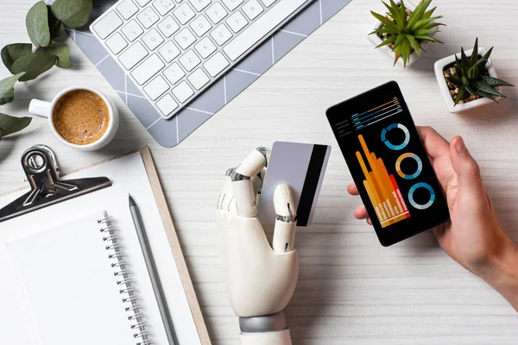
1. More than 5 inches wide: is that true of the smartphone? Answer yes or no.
No
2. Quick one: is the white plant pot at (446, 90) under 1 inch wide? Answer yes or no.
No
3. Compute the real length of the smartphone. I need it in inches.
5.7
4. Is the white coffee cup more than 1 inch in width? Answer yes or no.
Yes
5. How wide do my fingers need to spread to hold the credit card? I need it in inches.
2.1
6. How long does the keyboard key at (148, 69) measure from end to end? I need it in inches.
1.3
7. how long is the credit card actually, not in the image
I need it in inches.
3.3
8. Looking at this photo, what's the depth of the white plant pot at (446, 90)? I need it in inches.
30.5
